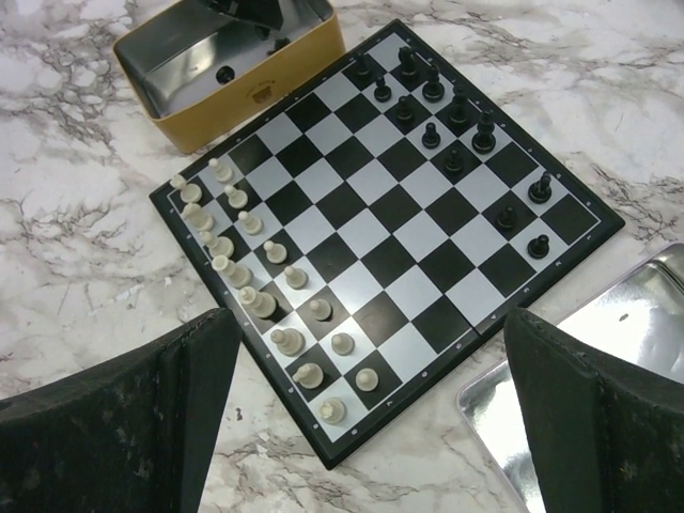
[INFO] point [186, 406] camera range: 11cm
